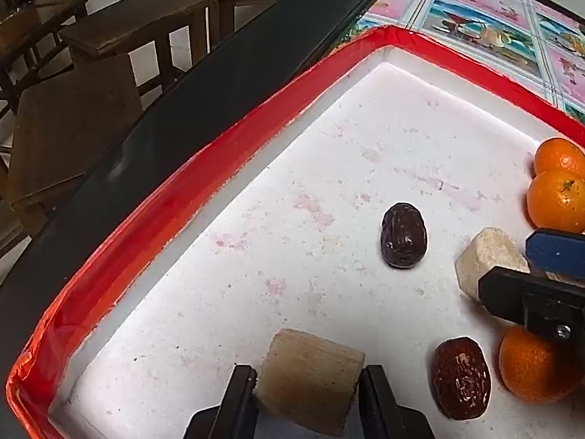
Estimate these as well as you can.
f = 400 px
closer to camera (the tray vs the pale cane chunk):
pale cane chunk
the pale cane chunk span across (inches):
1
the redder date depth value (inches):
5
